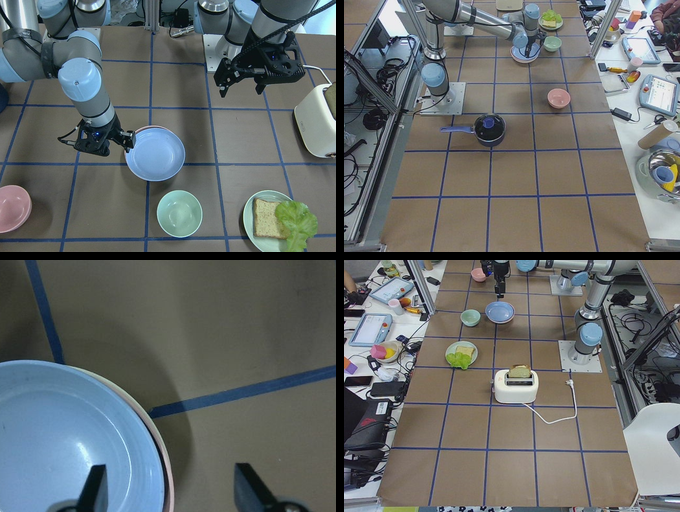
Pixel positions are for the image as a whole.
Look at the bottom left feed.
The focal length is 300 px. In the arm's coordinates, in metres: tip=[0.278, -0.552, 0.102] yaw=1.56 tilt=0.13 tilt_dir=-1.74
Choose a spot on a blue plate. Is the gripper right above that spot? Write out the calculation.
Blue plate: pixel (36, 447)
Where the gripper would land: (178, 426)
Error right in the picture ≈ -0.127 m
Error up in the picture ≈ -0.018 m
Picture right, in the arm's axes = (cos(yaw), sin(yaw)) = (cos(1.56), sin(1.56)) = (0.011, 1.000)
Picture up, in the arm's axes = (-sin(yaw), cos(yaw)) = (-1.000, 0.011)
Move = error right · picture right + error up · picture up = -0.127 · (0.011, 1.000) + (-0.018) · (-1.000, 0.011) = (0.017, -0.127) m
Target = tip + move = (0.278, -0.552) + (0.017, -0.127) = (0.295, -0.679) m
Length of the move = √(0.017² + (-0.127)²) = 0.128 m
Lined up (within 0.02 m)? 0.128 ≥ 0.02, so no
